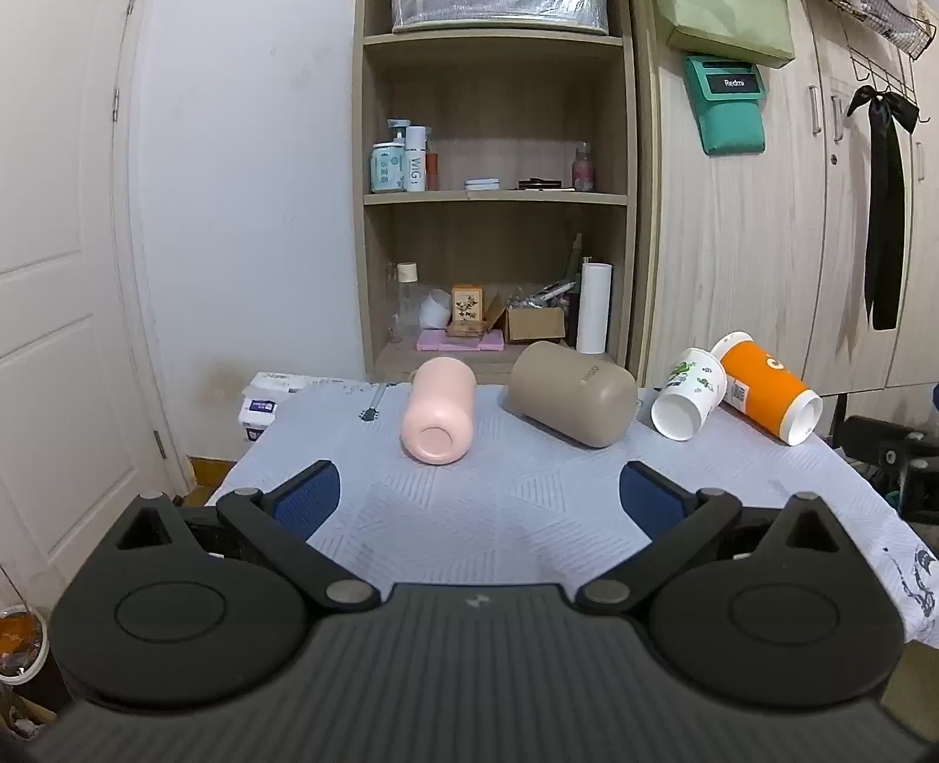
If this picture were rotated 90 degrees clockwise, which of the teal pouch or the taupe cup located at column 571, row 392 would be further left?
Answer:
the taupe cup
A vertical partition drawn in the image halfway between the pink cup located at column 438, row 411 and the white leaf-print paper cup located at column 686, row 392 splits the picture in two. Which part holds the white leaf-print paper cup located at column 686, row 392: right or left?
Answer:
right
Compared with the pink cup located at column 438, row 411, does the teal pouch need the focus ring turned more toward infinity?
Answer:
yes
If the image were flipped so that left becomes right, which side of the teal pouch would the pink cup located at column 438, row 411 be on, right or left?
Answer:
right
If this photo were flipped left to right, would the teal pouch appear to the right or left of the taupe cup located at column 571, row 392?
Answer:
left
Which way would a fan aimed from the orange paper cup located at column 768, row 392 at the taupe cup located at column 571, row 392 push the air, right or left as seen by the camera?
Answer:
left
